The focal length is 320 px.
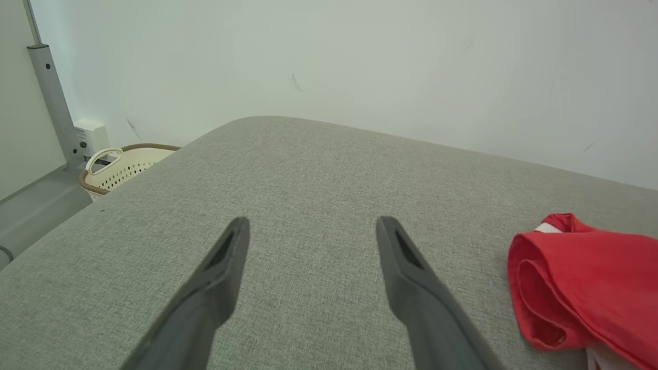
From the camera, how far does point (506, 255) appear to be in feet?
0.83

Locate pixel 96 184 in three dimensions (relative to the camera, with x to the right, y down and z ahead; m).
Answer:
(-0.522, -0.002, 0.670)

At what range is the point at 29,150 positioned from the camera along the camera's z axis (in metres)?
0.68

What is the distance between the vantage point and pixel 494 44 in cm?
54.7

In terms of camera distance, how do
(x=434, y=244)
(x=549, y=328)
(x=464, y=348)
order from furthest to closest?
1. (x=434, y=244)
2. (x=549, y=328)
3. (x=464, y=348)

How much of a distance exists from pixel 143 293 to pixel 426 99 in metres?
0.55

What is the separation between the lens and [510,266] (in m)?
0.23

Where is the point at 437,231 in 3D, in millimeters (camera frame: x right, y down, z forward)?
(88, 39, 270)

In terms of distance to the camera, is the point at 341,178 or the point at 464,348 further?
the point at 341,178

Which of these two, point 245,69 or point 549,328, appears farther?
point 245,69

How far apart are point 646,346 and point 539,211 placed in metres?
0.17

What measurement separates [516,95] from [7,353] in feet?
2.30

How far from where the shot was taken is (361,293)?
21.3 centimetres

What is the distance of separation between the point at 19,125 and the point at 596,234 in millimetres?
997

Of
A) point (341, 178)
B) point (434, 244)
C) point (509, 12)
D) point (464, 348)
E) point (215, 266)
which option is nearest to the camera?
point (464, 348)

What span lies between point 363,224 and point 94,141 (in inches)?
32.14

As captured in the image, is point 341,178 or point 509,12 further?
point 509,12

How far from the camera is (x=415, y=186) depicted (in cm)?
33.0

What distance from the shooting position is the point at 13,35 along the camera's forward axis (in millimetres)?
617

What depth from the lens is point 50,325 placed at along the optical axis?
0.18m

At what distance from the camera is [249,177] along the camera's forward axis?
32.1cm

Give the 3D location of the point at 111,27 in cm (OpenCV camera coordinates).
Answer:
(-48.1, -35.0, 66.6)

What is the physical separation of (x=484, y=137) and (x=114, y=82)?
0.82 metres
